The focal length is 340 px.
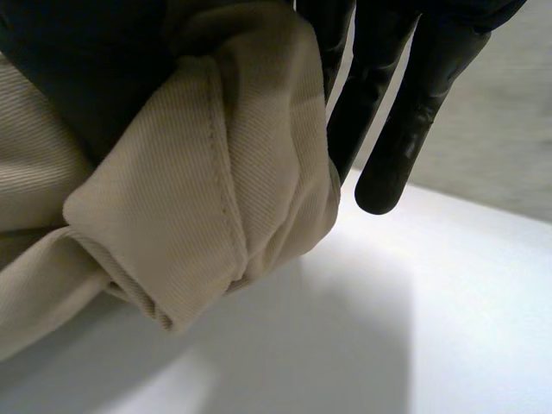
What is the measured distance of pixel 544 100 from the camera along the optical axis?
17.72 inches

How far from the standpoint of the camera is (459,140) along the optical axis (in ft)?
1.643

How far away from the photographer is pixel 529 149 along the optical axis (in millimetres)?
470

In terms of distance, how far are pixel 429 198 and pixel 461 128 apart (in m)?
0.122

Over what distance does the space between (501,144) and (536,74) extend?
0.096m

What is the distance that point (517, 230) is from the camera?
1.291ft

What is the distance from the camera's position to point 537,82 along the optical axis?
44.8 cm

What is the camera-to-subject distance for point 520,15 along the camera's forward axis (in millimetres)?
439

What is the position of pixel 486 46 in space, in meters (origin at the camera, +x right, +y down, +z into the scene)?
(0.293, -0.217, 0.461)

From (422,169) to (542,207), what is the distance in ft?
0.556

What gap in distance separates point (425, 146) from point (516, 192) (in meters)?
0.143

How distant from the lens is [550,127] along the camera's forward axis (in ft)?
1.492

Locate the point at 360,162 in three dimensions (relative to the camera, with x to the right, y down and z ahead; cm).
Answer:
(14.4, -6.9, 56.1)

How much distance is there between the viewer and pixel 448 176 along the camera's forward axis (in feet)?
1.699

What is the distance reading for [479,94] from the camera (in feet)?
1.564

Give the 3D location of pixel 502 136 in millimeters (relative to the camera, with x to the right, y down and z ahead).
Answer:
(326, -96, 479)
